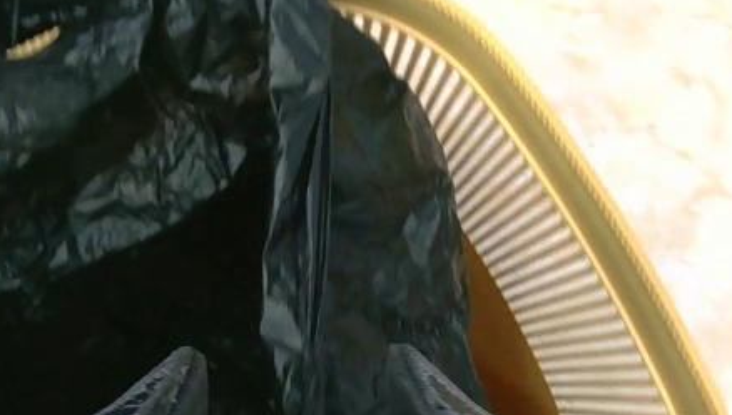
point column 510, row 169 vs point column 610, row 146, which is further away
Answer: point column 610, row 146
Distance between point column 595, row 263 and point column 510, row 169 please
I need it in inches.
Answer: 1.7in
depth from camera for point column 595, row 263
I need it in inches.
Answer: 9.2in
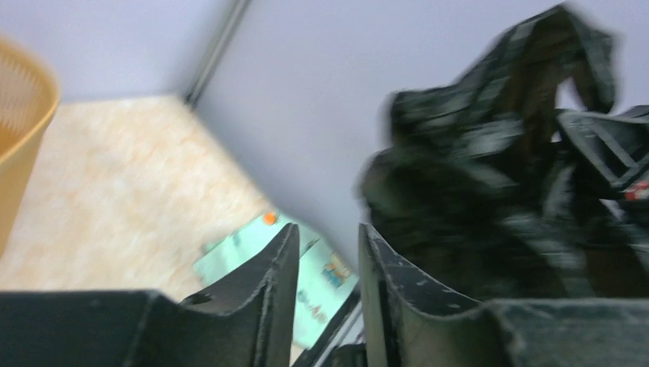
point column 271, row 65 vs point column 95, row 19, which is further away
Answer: point column 271, row 65
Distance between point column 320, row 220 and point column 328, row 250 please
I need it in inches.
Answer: 3.8in
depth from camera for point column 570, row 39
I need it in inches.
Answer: 10.7in
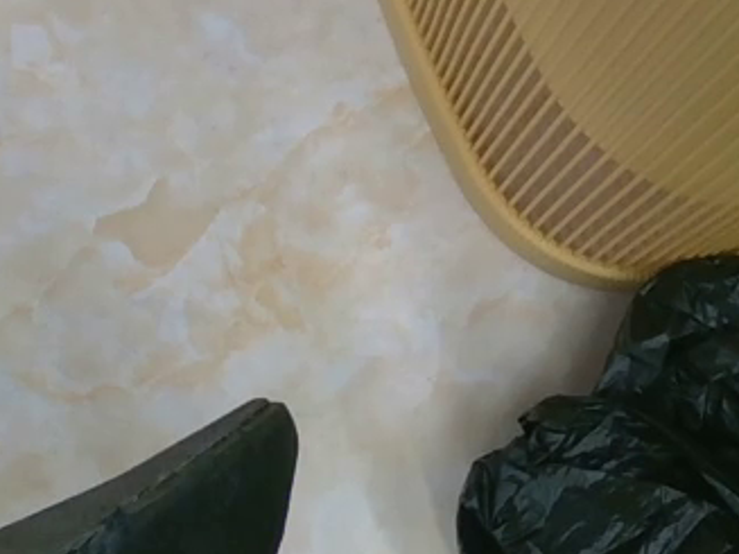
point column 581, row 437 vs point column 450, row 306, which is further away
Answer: point column 450, row 306
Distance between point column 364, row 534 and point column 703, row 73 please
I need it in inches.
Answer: 8.4in
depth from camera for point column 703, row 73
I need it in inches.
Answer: 8.9in
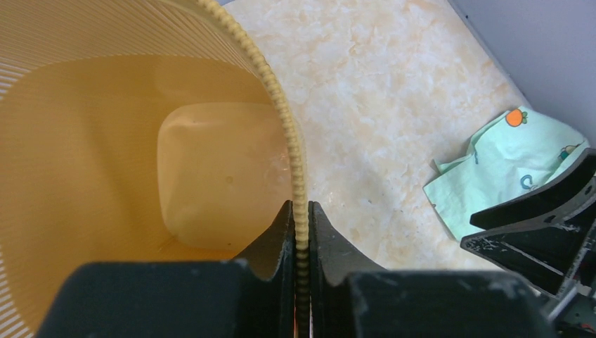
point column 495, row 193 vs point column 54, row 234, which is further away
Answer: point column 495, row 193
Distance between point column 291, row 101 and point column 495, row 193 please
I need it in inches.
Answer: 15.0in
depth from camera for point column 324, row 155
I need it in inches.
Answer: 19.1in
